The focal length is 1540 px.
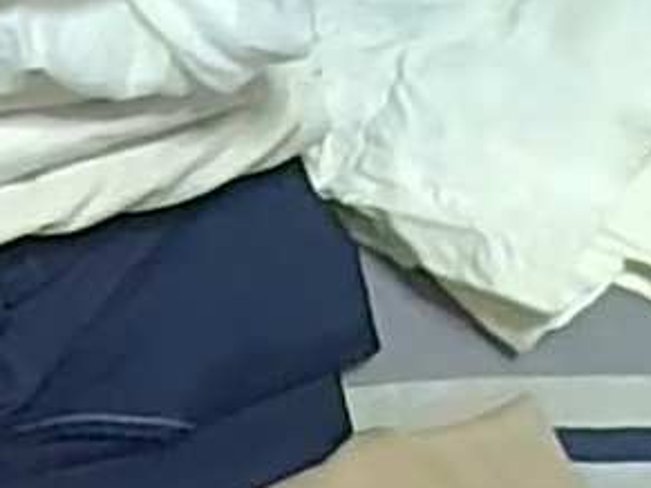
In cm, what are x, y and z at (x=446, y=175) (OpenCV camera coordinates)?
(4.2, -2.4, 55.7)

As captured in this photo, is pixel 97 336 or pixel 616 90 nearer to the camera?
pixel 97 336

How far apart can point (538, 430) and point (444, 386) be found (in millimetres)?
43

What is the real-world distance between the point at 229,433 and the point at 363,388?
67 millimetres

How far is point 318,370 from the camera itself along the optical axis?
21.63 inches

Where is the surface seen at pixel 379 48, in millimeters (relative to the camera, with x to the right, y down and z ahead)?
(20, -75, 597)

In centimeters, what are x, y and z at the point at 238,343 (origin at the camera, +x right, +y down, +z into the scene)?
(-3.0, 3.4, 53.8)

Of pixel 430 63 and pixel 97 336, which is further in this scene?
pixel 430 63

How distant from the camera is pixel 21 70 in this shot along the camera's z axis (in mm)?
431

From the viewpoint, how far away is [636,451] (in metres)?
0.592

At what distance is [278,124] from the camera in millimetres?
510

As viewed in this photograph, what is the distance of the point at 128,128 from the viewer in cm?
48.2

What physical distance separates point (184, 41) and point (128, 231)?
0.311ft

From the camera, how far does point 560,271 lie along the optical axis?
1.818 feet

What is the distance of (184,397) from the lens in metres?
0.528

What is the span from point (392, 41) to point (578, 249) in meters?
0.105

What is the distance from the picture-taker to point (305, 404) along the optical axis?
54.8cm

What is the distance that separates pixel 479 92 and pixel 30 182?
0.595ft

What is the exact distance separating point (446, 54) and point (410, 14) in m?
0.031

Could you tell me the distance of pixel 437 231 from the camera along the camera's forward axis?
0.553 m
